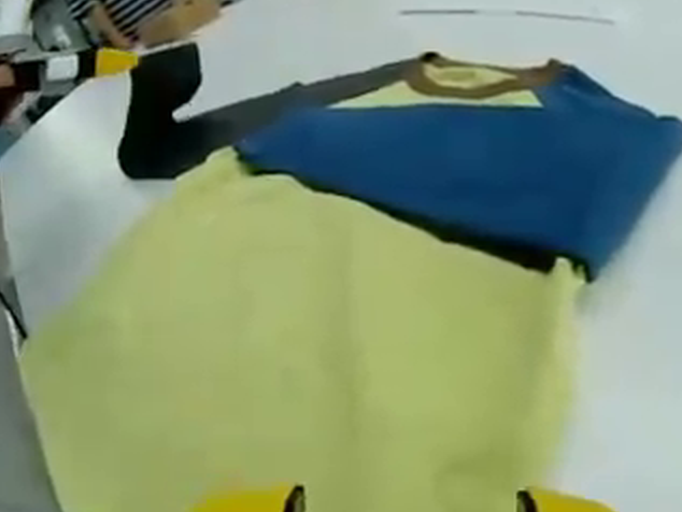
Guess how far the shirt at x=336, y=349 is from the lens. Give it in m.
0.20m.
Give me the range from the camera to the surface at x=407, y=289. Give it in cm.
21cm.
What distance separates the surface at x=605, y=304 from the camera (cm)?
17cm.
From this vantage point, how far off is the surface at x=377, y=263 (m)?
0.23m.
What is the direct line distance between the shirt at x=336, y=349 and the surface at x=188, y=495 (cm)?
10cm.
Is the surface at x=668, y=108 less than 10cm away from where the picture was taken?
Nope.
